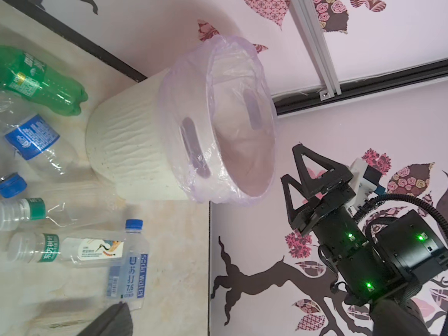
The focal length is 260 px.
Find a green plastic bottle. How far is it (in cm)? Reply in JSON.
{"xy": [16, 70], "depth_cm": 36.2}
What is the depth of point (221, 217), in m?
0.887
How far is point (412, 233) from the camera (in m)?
0.318
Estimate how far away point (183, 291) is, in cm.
68.4
